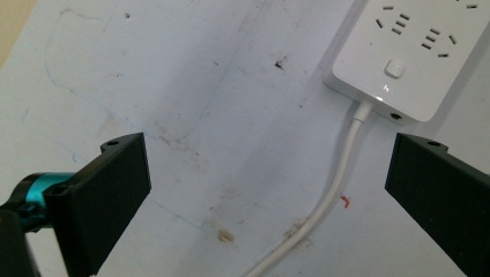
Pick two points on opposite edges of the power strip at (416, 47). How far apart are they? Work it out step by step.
Real span ≈ 8.6 cm
Endpoints: (360, 15), (458, 71)
Span in the image = √((458 - 360)² + (71 - 15)²) = 113 px
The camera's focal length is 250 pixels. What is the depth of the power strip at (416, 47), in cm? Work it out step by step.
Depth = focal length · real span / span in the image = 250 · 8.6 / 113 = 19.0 cm
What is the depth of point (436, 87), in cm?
19.0
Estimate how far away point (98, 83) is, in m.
0.244
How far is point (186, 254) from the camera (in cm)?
23.4
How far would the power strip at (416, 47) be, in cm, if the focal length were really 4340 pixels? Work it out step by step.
Depth = focal length · real span / span in the image = 4340 · 8.6 / 113 = 330.3 cm
